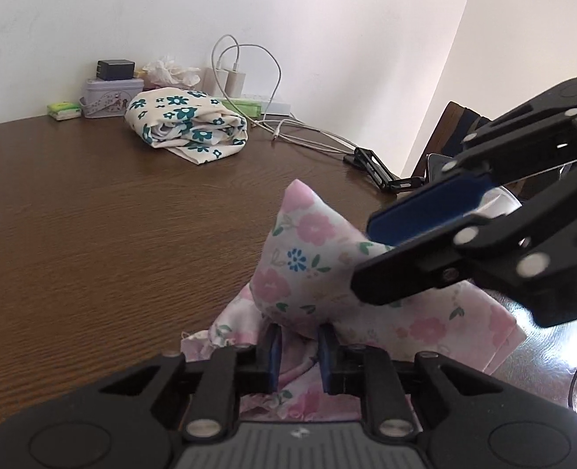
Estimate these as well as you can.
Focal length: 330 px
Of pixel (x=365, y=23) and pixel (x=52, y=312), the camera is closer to pixel (x=52, y=312).
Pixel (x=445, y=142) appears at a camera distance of eighty-seven centimetres.
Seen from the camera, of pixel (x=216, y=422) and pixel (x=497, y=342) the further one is pixel (x=497, y=342).
